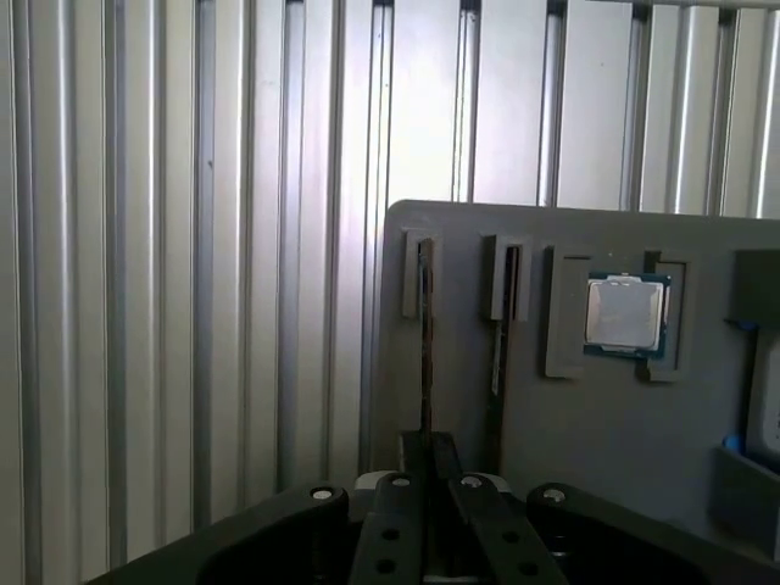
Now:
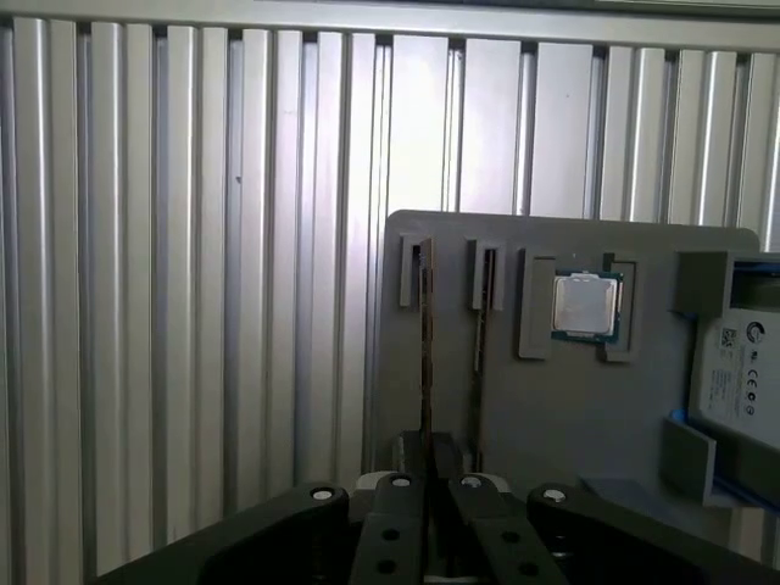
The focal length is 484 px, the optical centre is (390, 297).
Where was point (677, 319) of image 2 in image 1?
[732, 330]
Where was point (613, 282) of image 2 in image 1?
[659, 286]
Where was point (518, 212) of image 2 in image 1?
[541, 203]
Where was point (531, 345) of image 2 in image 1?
[560, 362]
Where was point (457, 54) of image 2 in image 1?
[470, 15]
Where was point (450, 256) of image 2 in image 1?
[462, 255]
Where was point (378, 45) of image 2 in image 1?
[376, 5]
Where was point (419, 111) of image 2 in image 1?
[426, 82]
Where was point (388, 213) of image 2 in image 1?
[388, 203]
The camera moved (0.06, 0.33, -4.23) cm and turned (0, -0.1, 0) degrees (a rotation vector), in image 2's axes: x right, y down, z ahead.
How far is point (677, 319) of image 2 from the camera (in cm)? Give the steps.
In image 1: (732, 330)
Lens distortion: small
With the camera's turn undone = (732, 330) rotated by (0, 0.1, 0) degrees = (733, 330)
Shift in x = 733 − 677 = 56 px
Pixels from centre = 733 − 390 = 343 px
Depth = (focal length × move right − pixels from centre × move ahead) ÷ shift = (484 × 0.06 − 343 × (-4.23)) ÷ 56 = (29.04 − (-1450.89)) ÷ 56 = 1479.93 ÷ 56 = 26.4 cm
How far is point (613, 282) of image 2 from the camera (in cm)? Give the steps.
In image 1: (659, 286)
Lens distortion: small
With the camera's turn undone = (659, 286) rotated by (0, 0.1, 0) degrees = (660, 286)
Shift in x = 660 − 613 = 47 px
Pixels from centre = 660 − 390 = 270 px
Depth = (focal length × move right − pixels from centre × move ahead) ÷ shift = (484 × 0.06 − 270 × (-4.23)) ÷ 47 = (29.04 − (-1142.1)) ÷ 47 = 1171.14 ÷ 47 = 24.9 cm
